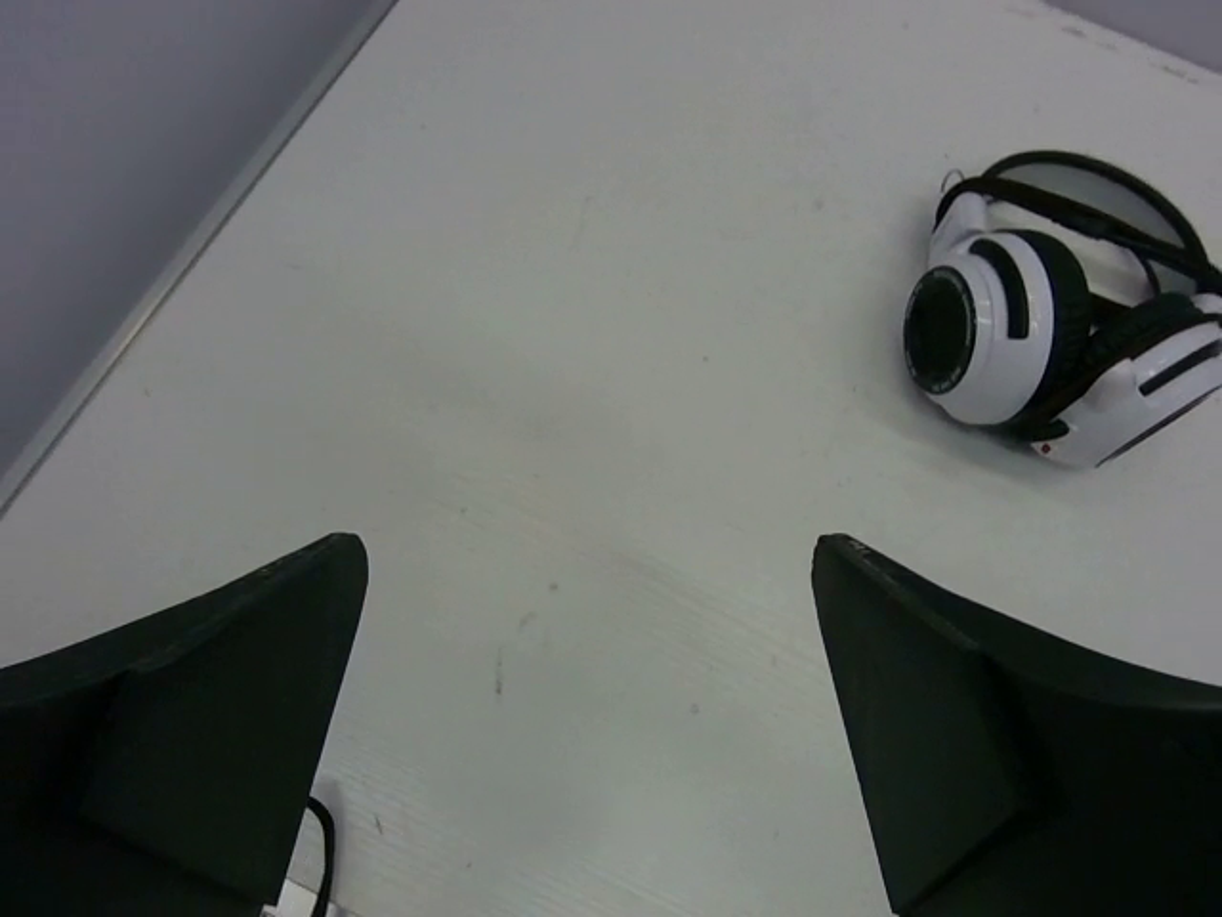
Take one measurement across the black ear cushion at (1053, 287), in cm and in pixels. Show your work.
Actual size ≈ 7.2 cm
Opposite edges: (1048, 235), (1063, 383)
Size in the image = √((1063 − 1048)² + (383 − 235)²) = 149 px
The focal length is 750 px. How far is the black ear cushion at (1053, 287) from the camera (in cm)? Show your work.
Distance = focal length × actual size / size in the image = 750 × 7.2 / 149 = 36.2 cm
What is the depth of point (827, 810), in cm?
35.6
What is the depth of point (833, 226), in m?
0.454
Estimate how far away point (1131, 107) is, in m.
0.502
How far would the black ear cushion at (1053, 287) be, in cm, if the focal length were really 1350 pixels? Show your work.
Distance = focal length × actual size / size in the image = 1350 × 7.2 / 149 = 65.2 cm
